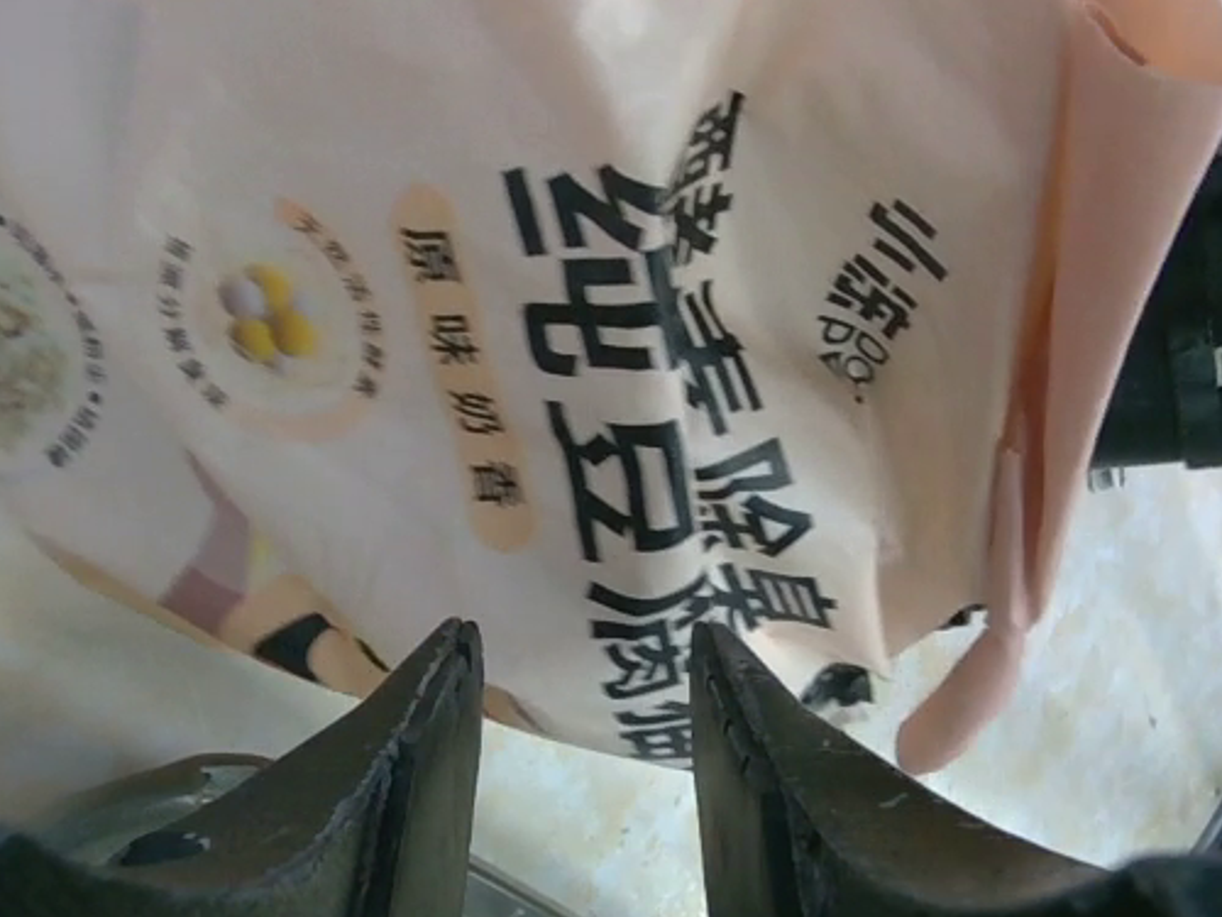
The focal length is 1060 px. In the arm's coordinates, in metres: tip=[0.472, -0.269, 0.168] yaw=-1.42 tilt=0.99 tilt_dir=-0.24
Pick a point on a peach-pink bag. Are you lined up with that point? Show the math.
Peach-pink bag: pixel (744, 343)
Where the gripper would land if it went straight down: (299, 598)
Gap right in the image ≈ 0.028 m
Gap up in the image ≈ 0.046 m
Image right, in the arm's axes = (cos(yaw), sin(yaw)) = (cos(-1.42), sin(-1.42)) = (0.150, -0.989)
Image up, in the arm's axes = (-sin(yaw), cos(yaw)) = (0.989, 0.150)
Move = gap right * image right + gap up * image up = 0.028 * (0.150, -0.989) + 0.046 * (0.989, 0.150) = (0.050, -0.021) m
New position = tip + move = (0.472, -0.269) + (0.050, -0.021) = (0.522, -0.290) m
Length of the move = sqrt(0.050^2 + (-0.021)^2) = 0.054 m
Lined up (within 0.02 m)? 0.054 >= 0.02, so no
